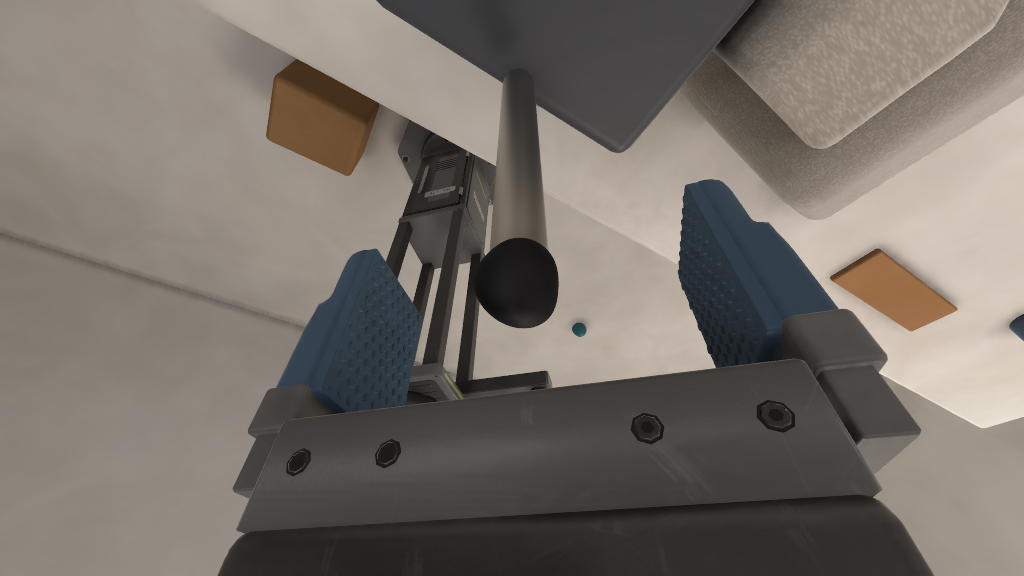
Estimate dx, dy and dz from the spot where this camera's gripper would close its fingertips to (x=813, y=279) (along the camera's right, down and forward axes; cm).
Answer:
(5.3, 0.7, -5.4)

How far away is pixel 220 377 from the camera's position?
1.641m

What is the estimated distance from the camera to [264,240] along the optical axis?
156.4cm

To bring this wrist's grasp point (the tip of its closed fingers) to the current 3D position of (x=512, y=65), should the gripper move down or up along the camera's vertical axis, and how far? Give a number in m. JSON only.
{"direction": "up", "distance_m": 0.176}

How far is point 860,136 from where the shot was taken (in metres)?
0.377

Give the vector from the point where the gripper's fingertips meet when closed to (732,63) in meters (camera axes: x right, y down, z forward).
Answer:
(0.179, -0.180, 0.196)

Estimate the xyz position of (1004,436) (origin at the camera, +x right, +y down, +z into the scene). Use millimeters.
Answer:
(2242, 676, 1768)

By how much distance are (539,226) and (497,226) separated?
0.060 ft

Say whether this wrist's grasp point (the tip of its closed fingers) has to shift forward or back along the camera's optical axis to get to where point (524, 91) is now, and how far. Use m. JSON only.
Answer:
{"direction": "forward", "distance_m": 0.142}

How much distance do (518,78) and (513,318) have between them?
221 mm

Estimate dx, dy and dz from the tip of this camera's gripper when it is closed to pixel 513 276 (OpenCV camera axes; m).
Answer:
(-0.006, 0.004, 0.010)

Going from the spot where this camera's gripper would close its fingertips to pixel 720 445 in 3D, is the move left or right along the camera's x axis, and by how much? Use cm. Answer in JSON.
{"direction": "right", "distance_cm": 2.3}

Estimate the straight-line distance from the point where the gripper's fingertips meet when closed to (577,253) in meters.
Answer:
1.495

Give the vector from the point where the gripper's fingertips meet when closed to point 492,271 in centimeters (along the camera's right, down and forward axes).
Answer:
(-1.4, 0.2, 1.2)

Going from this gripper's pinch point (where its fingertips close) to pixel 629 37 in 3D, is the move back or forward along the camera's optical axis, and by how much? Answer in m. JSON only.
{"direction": "forward", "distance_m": 0.177}

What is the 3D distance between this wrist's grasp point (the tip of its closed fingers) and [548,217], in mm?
1370

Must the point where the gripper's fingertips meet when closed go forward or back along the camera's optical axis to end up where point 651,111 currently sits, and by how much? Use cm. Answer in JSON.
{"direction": "forward", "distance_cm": 21.8}

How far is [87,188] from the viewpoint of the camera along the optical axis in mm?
1400

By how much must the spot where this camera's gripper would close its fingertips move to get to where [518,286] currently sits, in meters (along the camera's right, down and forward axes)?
(-0.004, 0.008, 0.010)

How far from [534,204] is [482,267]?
0.153 ft
